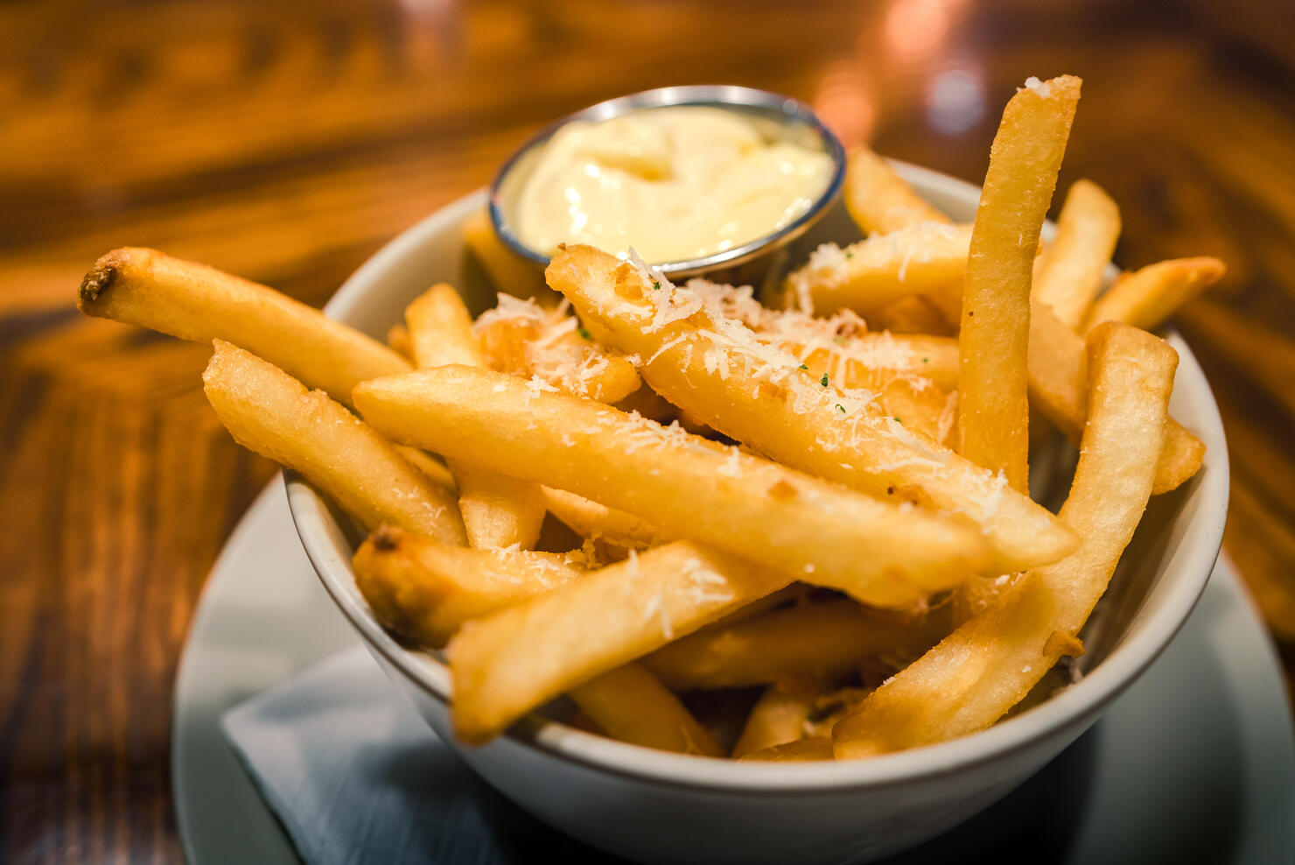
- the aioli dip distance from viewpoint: 21.8 centimetres.
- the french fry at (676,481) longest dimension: 7.6 centimetres.
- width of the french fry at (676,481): 1.1 centimetres.
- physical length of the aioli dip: 5.7 centimetres.
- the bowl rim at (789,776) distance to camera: 13.2 centimetres.
